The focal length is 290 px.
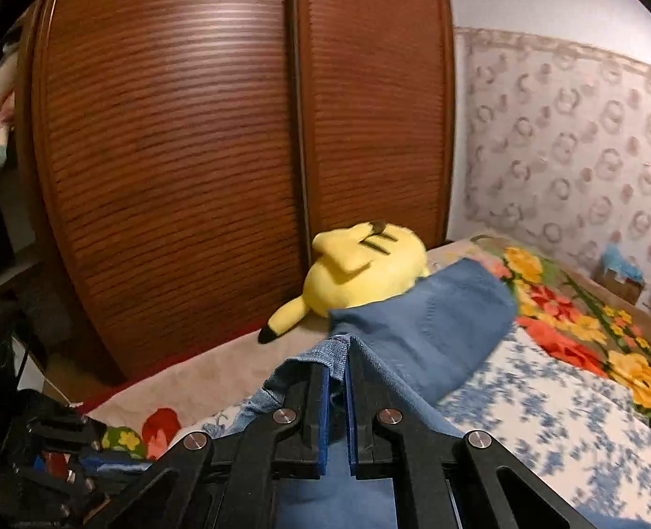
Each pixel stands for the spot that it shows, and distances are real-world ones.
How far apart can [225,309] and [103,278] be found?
0.372 metres

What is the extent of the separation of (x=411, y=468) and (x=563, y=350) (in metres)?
0.943

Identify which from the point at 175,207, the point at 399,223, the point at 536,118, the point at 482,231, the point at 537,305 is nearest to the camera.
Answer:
the point at 175,207

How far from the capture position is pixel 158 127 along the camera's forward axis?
528 millimetres

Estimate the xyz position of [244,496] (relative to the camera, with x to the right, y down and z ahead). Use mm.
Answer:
(-17, 47, 44)

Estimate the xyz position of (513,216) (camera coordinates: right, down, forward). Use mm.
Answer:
(1384, -380, 1825)

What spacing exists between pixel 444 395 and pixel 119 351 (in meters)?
0.802

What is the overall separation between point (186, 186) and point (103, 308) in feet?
1.236

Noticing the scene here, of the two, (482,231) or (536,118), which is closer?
(536,118)

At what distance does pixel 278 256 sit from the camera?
2.835ft

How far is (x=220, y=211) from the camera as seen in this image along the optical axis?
0.706 meters

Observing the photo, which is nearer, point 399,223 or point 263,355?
point 263,355

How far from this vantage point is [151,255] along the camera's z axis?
0.629 meters

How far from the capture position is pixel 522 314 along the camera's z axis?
0.807m

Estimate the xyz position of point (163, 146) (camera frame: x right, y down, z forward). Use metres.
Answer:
(-0.370, -0.273, 0.555)

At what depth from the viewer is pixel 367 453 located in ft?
0.204

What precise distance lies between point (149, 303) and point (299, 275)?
47.3 cm

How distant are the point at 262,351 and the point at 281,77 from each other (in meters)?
0.722

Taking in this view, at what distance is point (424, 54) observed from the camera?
85.2 centimetres

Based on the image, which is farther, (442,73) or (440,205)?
(440,205)

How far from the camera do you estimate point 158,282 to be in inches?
26.04

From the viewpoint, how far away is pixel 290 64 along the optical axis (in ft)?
2.106

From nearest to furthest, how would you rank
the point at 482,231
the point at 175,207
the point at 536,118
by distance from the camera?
the point at 175,207 → the point at 536,118 → the point at 482,231
